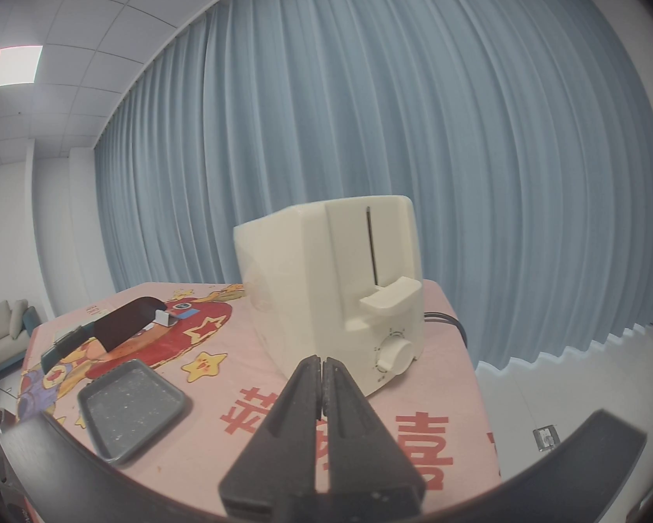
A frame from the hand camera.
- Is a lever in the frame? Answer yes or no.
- Yes.
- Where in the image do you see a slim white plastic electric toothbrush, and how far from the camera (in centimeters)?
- I don't see a slim white plastic electric toothbrush.
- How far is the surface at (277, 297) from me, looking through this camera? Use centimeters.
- 14.5 cm.
